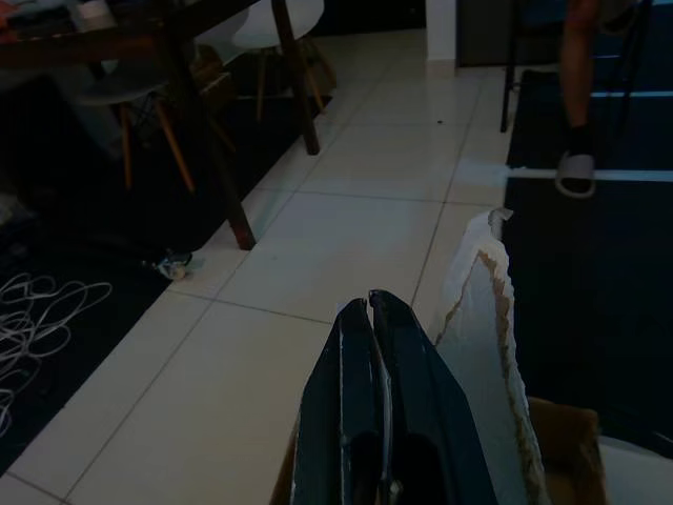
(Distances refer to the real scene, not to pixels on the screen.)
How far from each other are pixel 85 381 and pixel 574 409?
105.7cm

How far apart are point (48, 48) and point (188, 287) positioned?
0.694m

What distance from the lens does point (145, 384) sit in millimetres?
1014

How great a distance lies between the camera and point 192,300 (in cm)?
119.5

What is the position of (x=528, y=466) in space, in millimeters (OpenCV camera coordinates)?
(38, 43, 85)

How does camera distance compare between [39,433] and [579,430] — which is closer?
[579,430]

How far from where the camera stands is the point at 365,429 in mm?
67

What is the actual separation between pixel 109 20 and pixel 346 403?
1296 millimetres

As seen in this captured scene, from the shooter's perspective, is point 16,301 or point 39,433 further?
point 16,301

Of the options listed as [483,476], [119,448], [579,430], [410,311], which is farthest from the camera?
[119,448]

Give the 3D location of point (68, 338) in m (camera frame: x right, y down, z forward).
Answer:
(-0.727, 0.240, 1.164)

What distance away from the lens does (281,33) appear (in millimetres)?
1396

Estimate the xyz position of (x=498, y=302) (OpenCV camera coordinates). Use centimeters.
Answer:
(4.5, 1.4, 11.8)

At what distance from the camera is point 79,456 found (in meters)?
0.914

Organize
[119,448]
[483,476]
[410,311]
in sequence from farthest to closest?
[119,448]
[410,311]
[483,476]

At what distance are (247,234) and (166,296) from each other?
0.950 feet

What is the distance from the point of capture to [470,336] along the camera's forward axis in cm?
11.0

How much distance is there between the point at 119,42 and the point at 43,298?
0.802 metres

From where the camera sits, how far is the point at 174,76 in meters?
0.982

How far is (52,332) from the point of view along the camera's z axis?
1186 millimetres

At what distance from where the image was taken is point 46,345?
115.6cm

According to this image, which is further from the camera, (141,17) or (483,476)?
(141,17)
